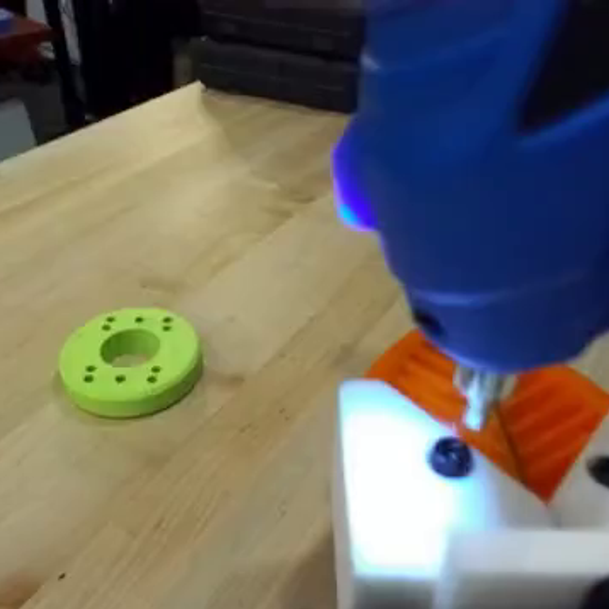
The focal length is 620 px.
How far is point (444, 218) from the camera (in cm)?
10.3
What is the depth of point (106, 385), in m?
0.373
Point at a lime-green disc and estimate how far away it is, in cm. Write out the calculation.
Location: (130, 356)
Endpoints: (60, 363), (199, 363)
Size in pixels = 199 - 60 = 139 px
Real size: about 8.7 cm
Distance from the camera = focal length * real size / size in pixels = 620 * 8.7 / 139 = 38.8 cm
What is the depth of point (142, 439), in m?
0.366
